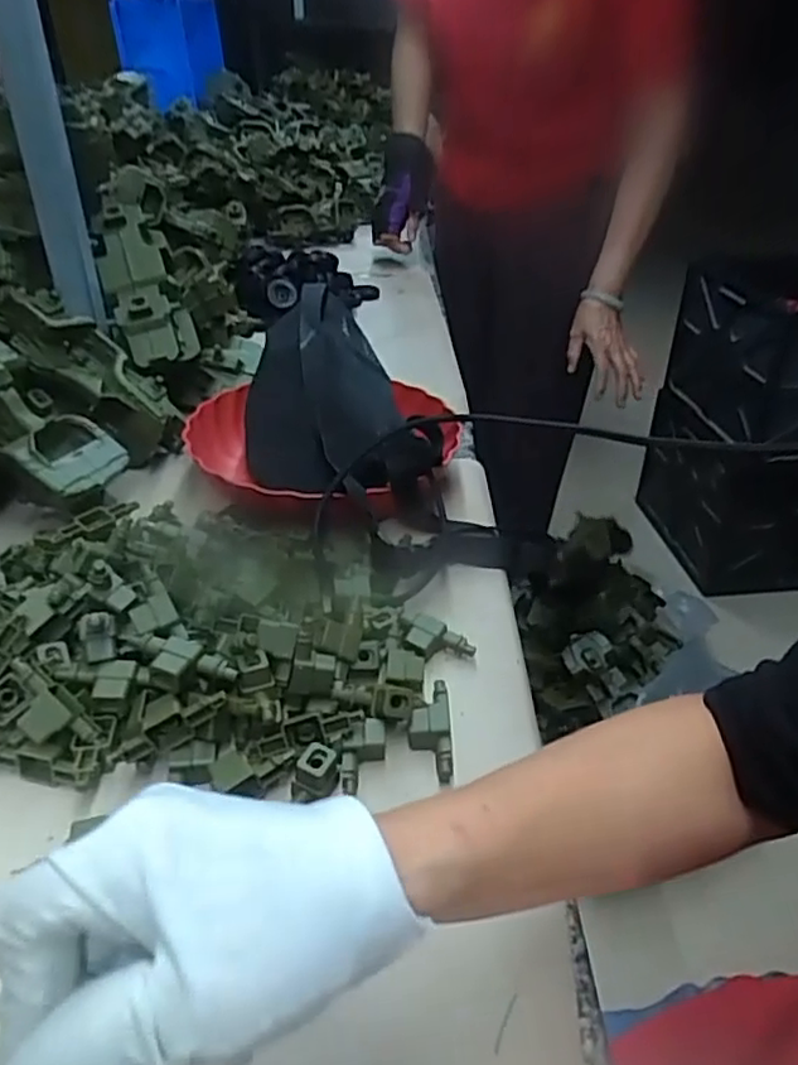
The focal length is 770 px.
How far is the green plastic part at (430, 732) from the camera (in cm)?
45.7
